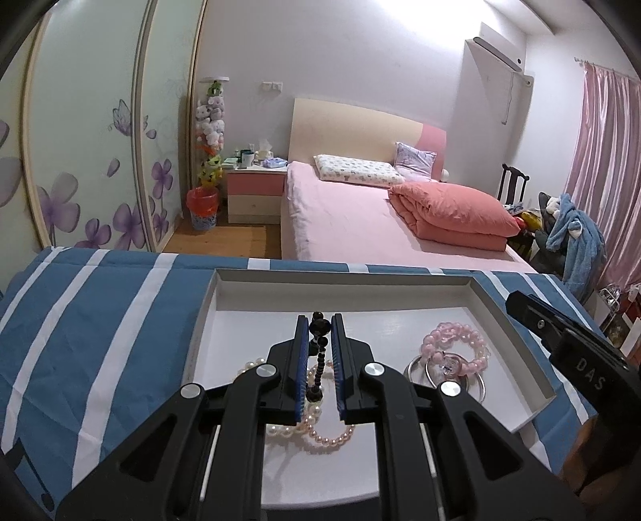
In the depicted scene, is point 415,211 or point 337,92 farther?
point 337,92

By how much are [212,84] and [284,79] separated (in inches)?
22.60

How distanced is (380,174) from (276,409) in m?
1.833

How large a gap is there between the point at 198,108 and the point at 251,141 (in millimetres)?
561

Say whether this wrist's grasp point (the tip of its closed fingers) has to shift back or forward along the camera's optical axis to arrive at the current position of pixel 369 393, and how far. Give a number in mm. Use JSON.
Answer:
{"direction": "back", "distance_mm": 61}

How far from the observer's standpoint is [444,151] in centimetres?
201.7

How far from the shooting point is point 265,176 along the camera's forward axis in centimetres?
170.8

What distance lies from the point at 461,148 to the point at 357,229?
1.934 m

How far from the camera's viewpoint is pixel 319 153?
75.67 inches

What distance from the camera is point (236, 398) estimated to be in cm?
6.1

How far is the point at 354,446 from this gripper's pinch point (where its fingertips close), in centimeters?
10.3

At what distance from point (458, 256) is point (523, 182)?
6.324ft

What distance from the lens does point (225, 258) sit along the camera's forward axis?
0.306m

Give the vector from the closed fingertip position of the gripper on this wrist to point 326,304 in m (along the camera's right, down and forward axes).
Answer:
(0.007, 0.012, 0.127)

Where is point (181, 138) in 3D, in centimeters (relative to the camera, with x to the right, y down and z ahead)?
(-109.1, -96.2, 156.0)

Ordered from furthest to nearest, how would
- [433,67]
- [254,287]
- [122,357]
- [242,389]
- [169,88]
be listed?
[433,67]
[169,88]
[254,287]
[122,357]
[242,389]

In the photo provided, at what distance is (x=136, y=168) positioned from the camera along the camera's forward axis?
1.029 meters

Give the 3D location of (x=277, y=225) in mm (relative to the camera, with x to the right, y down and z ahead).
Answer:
(-338, -274, 1951)

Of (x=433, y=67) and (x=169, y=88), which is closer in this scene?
(x=169, y=88)

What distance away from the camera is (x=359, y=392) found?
70 millimetres

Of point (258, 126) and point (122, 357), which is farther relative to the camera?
point (258, 126)

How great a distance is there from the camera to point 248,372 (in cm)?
7.3

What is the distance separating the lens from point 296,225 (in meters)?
1.136

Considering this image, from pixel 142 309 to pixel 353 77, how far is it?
2191 millimetres

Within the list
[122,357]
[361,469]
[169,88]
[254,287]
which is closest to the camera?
[361,469]

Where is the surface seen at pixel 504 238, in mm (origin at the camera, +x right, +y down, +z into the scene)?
(1078, -125, 1143)

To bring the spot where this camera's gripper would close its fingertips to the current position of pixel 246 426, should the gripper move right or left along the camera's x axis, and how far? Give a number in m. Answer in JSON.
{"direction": "left", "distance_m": 0.018}
